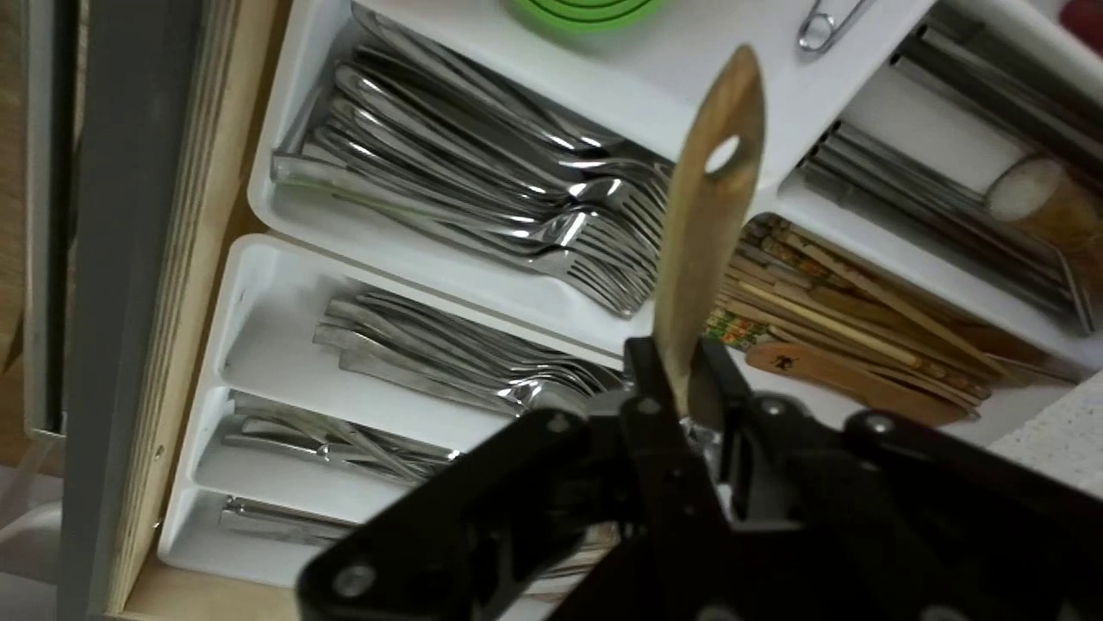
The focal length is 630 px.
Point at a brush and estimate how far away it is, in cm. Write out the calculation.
Position in the image: (711, 207)
Edge pixels: (665, 215), (738, 238)
Span in pixels = √((738 - 665)² + (238 - 215)²) = 77 px
Physical span ≈ 1.9 cm
Distance = focal length · physical span / span in pixels = 630 · 1.9 / 77 = 15.5 cm
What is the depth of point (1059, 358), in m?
0.41
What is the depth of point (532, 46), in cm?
28.7
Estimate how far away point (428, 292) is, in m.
0.35
